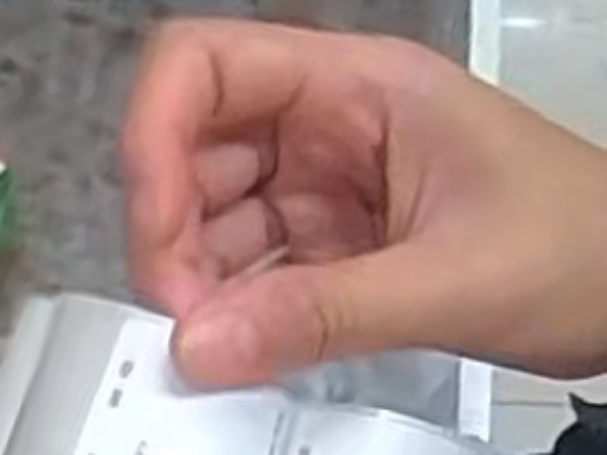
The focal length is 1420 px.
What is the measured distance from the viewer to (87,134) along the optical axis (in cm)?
58.1

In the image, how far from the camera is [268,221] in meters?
0.28

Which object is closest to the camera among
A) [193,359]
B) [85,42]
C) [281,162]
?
[193,359]

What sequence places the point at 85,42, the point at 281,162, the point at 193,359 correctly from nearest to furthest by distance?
the point at 193,359, the point at 281,162, the point at 85,42

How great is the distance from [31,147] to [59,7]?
0.06 m

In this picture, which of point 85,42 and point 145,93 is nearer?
point 145,93

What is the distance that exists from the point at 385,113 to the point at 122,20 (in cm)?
35.7

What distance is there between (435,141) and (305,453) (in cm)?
6.3

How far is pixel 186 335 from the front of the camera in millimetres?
243

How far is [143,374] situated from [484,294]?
0.06 meters

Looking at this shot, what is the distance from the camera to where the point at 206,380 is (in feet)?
0.80

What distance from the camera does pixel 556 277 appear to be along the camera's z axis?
0.27 meters

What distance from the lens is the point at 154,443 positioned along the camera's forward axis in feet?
0.80

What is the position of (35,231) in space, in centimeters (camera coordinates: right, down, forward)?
(-10.9, 0.2, 57.0)

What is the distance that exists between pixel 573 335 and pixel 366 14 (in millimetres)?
378

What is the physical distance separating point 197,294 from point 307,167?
3.9 cm

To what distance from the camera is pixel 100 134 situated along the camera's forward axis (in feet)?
1.91

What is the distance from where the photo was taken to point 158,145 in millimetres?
248

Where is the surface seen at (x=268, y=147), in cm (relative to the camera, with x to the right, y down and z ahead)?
(-0.7, -1.5, 27.4)

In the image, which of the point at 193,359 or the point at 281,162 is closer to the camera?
the point at 193,359

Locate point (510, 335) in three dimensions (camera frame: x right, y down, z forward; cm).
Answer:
(3.8, 2.0, 26.3)

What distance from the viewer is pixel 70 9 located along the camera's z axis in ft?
1.97

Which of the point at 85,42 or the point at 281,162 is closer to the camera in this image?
the point at 281,162
